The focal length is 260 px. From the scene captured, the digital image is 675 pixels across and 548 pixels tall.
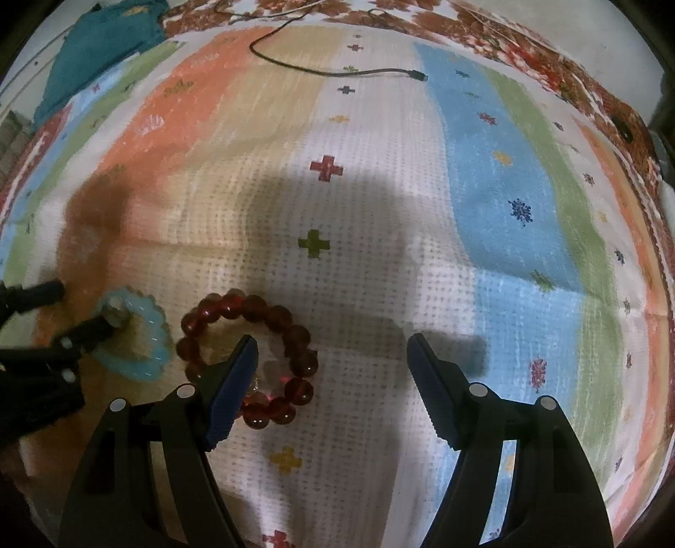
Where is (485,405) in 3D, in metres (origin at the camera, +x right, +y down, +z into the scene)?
(0.046, 0.040, 0.064)

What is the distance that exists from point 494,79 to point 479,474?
0.45m

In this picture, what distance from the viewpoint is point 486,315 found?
0.12 metres

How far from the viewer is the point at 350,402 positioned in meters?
0.11

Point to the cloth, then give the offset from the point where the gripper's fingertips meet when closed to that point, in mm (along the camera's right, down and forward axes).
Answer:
(422, 211), offset (50, -75, 16)

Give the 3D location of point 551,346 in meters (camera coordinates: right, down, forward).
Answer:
(0.137, 0.045, 0.119)

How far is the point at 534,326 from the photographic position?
121 mm

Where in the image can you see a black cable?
[338,73]

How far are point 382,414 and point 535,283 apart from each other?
12.0 cm

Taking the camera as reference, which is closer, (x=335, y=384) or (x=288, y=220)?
(x=335, y=384)

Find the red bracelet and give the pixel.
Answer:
(279, 314)

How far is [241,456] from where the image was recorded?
0.10 metres

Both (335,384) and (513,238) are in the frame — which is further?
(513,238)

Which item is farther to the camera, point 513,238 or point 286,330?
point 513,238

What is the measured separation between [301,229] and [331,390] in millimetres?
83

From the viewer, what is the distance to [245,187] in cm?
14.5

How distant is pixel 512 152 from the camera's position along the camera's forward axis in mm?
179

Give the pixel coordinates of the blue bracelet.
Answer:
(144, 337)

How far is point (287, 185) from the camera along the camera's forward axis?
14.6 centimetres

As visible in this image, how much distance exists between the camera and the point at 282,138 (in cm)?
16.2

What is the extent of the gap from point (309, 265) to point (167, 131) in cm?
18.7
